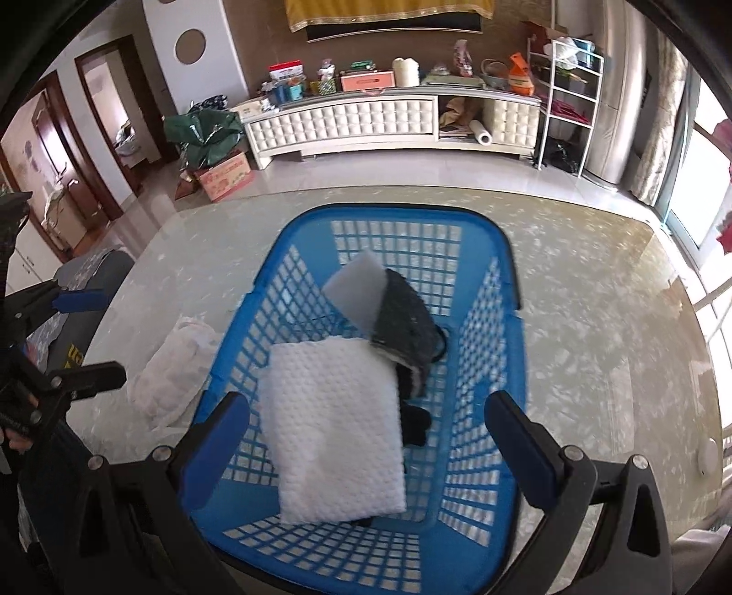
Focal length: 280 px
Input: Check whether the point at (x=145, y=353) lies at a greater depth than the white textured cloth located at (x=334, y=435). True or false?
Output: True.
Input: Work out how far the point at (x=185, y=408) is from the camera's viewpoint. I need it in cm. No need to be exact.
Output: 28 centimeters from the camera.
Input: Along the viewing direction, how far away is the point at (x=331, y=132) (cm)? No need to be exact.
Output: 131 centimeters or so.
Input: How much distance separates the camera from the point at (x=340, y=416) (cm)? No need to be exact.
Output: The camera is 17 centimeters from the point at (x=340, y=416).
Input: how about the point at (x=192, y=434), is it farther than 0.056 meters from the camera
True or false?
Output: True.
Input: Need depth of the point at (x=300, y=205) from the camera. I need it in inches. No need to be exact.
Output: Roughly 19 inches.
